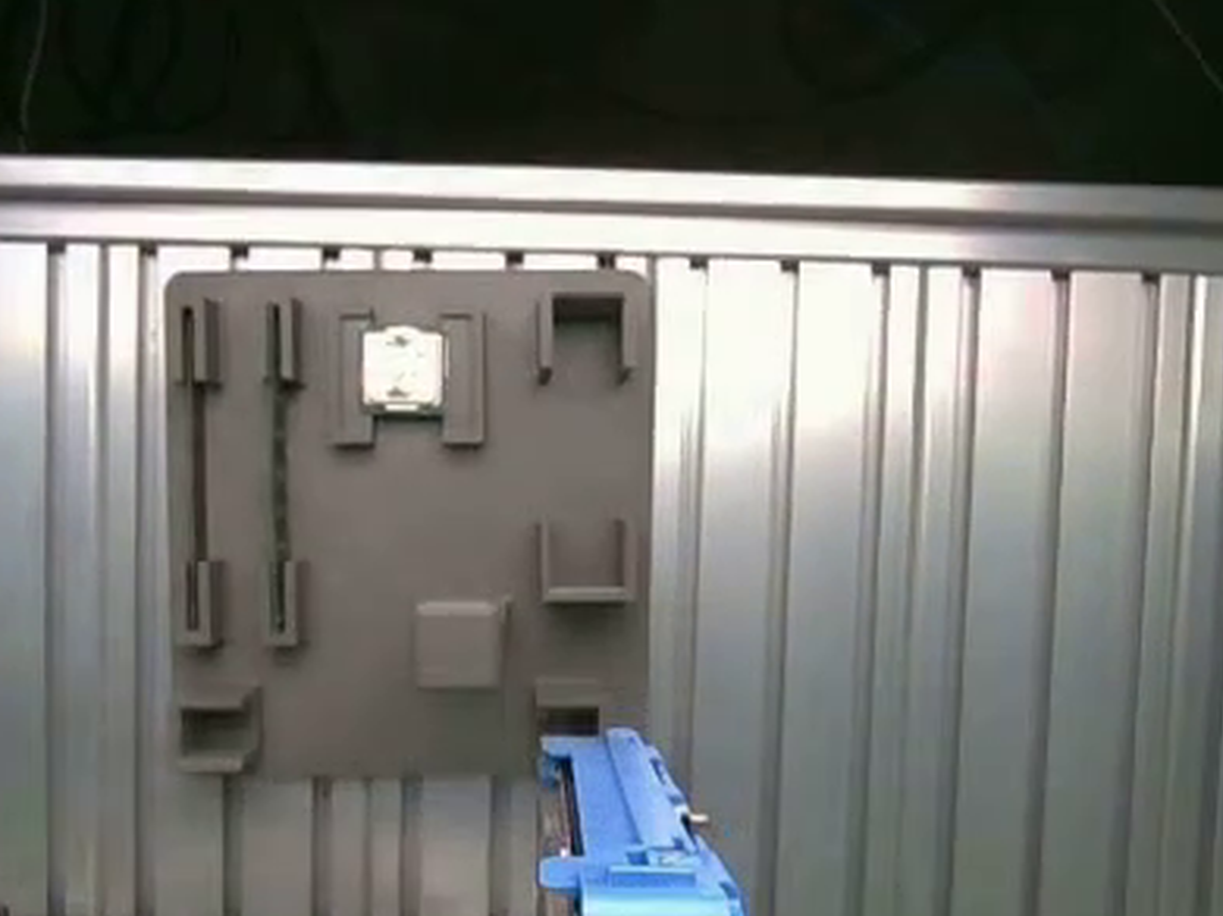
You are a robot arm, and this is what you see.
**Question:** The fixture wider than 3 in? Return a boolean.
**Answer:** True

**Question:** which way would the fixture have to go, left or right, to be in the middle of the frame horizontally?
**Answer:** Right.

